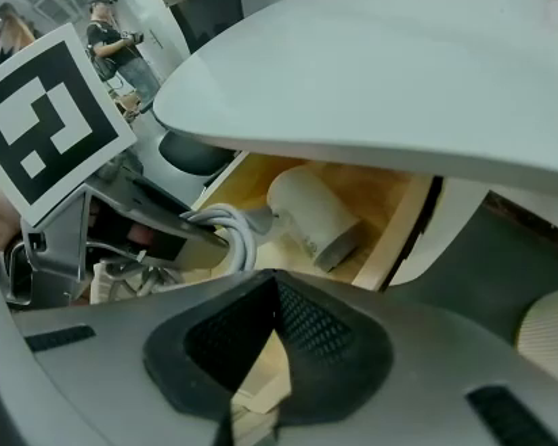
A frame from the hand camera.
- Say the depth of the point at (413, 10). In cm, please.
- ~6.2 cm
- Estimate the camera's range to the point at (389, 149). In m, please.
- ~0.038 m
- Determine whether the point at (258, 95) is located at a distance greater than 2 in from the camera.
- Yep
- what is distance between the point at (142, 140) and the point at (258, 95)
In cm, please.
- ~307.0 cm
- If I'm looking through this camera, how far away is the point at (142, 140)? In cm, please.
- ~230.7 cm
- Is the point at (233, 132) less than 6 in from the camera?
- Yep
